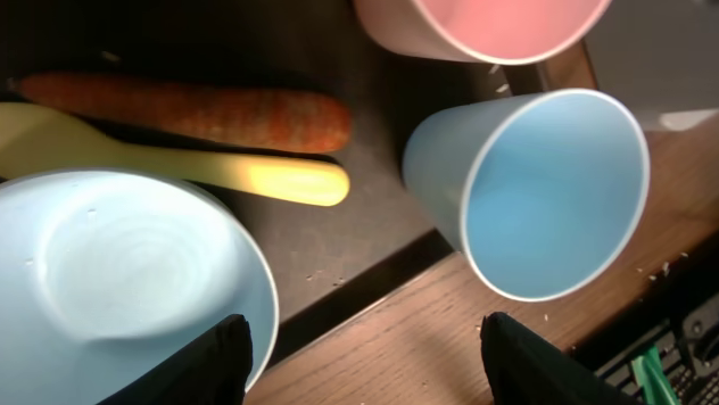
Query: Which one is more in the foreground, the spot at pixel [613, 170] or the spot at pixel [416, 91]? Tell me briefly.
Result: Closer: the spot at pixel [613, 170]
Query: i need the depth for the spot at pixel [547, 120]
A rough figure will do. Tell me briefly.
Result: 0.15 metres.
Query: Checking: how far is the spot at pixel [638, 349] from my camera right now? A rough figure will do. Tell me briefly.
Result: Roughly 0.27 metres from the viewpoint.
